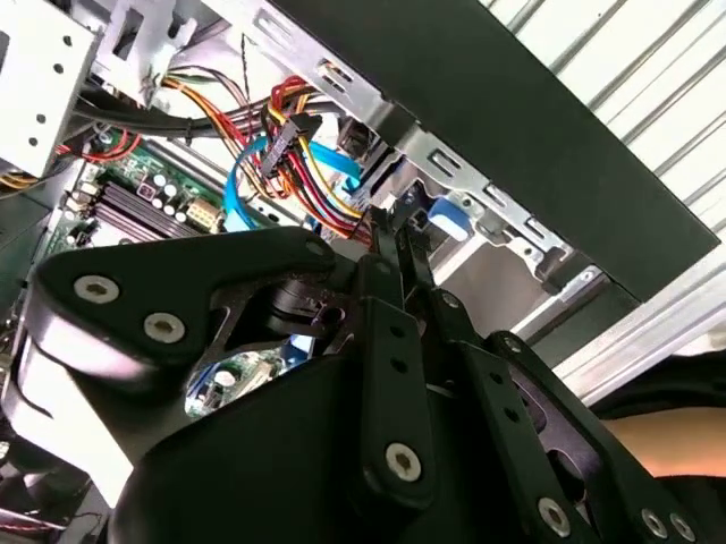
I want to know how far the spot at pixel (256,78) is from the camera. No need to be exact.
0.30 m
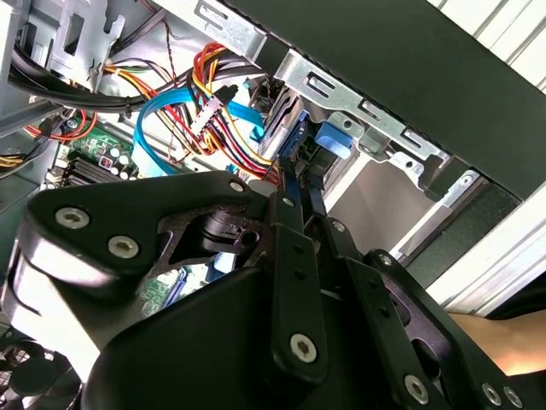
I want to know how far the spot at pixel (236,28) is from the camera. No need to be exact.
0.12 m
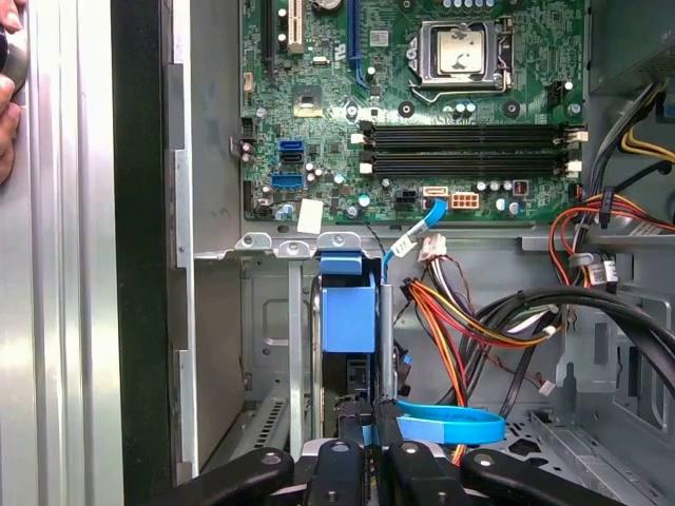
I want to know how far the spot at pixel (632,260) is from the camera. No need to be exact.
0.25 m
